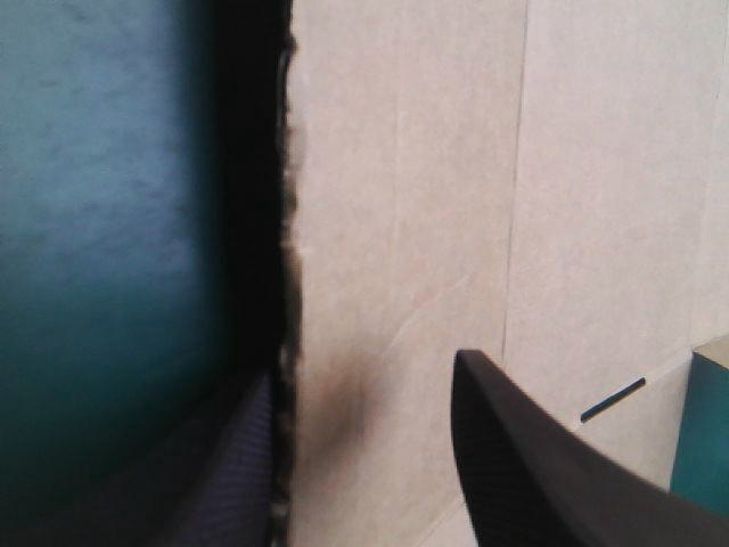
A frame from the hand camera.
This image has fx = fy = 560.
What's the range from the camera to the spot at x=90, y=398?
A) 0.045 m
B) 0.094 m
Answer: B)
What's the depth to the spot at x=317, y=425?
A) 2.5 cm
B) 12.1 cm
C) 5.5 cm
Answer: B)
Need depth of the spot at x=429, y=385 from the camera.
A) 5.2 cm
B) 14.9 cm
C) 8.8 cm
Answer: B)
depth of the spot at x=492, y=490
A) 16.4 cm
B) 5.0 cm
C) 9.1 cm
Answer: C)
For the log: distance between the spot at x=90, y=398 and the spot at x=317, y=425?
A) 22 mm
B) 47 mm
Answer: B)
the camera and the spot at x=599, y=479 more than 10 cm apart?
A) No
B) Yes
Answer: A)
